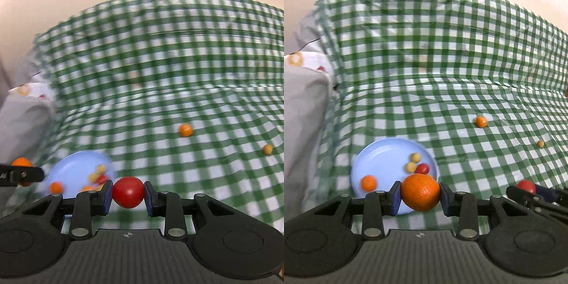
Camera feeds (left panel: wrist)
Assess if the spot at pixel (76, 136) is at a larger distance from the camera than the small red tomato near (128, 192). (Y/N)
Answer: Y
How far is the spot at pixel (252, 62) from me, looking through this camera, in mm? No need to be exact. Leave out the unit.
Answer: 540
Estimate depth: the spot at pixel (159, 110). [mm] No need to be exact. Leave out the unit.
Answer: 556
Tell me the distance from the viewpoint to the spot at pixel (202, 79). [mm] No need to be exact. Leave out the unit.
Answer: 626
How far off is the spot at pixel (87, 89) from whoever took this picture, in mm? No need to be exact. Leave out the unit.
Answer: 657
